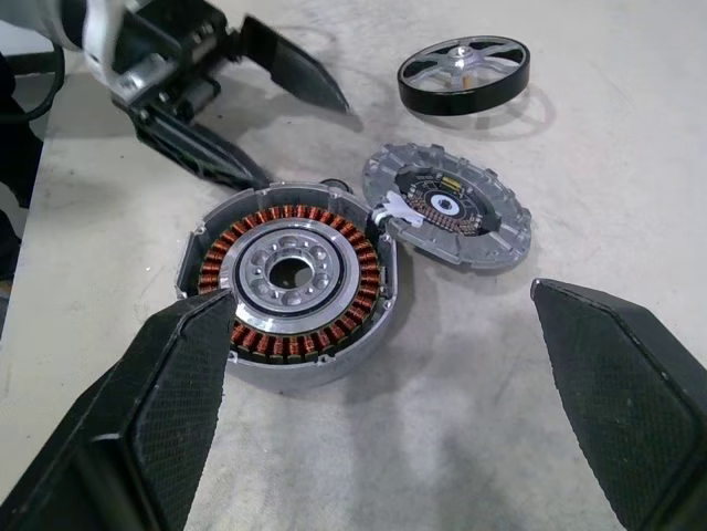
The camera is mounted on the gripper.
1. Distance of the spot at pixel (151, 129) from the lens?
approx. 22.7 centimeters
2. Report the depth value at the spot at pixel (429, 128).
approx. 28.2 centimeters
3. From the camera, how far is the spot at pixel (578, 101)?
approx. 29.7 centimeters
4. Depth-wise, the spot at pixel (308, 428) or the spot at pixel (438, 18): which comes first?
the spot at pixel (308, 428)
5. Say which is nearer to the lens: the spot at pixel (507, 292) or the spot at pixel (581, 68).
the spot at pixel (507, 292)
6. Quick check: how far is the spot at pixel (438, 18) from the spot at pixel (151, 129)?
approx. 26.9 centimeters
7. Please estimate how far the spot at pixel (578, 101) lies from the spot at pixel (581, 68).
approx. 4.4 centimeters
